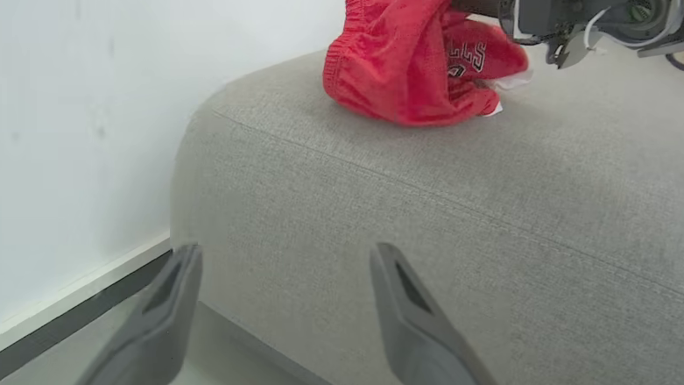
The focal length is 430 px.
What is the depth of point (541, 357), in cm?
28.9
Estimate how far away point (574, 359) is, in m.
0.280
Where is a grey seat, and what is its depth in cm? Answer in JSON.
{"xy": [580, 211], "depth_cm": 28.8}
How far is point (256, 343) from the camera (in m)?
0.466
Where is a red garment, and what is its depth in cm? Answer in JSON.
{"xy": [412, 58], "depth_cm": 31.3}
